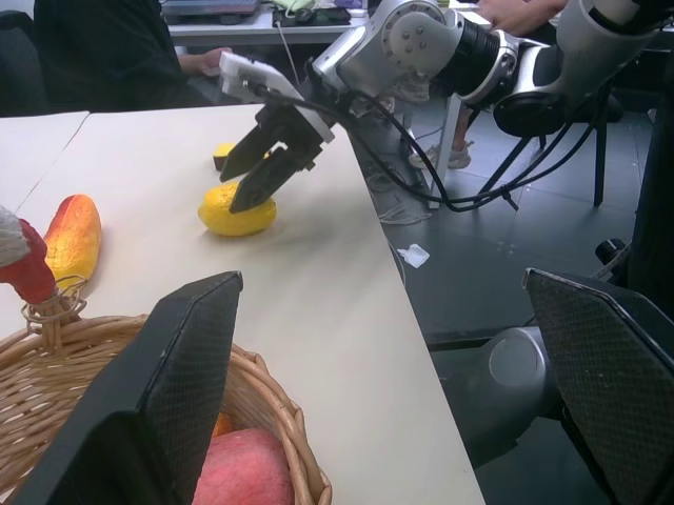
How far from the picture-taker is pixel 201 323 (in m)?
0.074

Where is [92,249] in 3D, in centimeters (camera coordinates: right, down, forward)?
(-21.7, -0.4, 36.7)

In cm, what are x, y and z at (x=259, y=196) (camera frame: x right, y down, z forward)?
(-7.0, -5.4, 38.3)

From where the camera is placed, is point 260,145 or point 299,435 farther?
point 260,145

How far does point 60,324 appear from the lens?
19.7 centimetres

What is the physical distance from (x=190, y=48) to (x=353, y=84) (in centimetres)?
89.7

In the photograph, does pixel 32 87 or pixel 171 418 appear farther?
pixel 32 87

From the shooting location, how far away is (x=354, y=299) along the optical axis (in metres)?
0.367

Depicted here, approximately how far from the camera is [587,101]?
34.8cm

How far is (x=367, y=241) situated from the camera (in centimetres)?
42.4

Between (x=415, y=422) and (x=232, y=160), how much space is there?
0.286m

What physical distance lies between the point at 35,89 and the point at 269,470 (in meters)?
1.051

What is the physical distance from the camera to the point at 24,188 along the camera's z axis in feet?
1.637

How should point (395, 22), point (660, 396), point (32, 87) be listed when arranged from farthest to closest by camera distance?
point (32, 87), point (395, 22), point (660, 396)

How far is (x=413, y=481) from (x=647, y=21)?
1.097 feet

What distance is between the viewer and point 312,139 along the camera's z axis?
14.39 inches

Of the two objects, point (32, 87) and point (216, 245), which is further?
point (32, 87)

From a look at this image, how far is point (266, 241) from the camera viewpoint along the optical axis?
42.0cm

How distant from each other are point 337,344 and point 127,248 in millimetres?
239

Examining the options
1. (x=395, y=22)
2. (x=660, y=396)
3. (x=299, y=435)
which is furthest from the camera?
(x=395, y=22)

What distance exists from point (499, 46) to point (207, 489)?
36.4 centimetres

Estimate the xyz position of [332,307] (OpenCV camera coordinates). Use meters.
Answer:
(-0.002, 0.046, 0.358)

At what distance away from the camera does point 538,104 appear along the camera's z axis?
0.339 meters
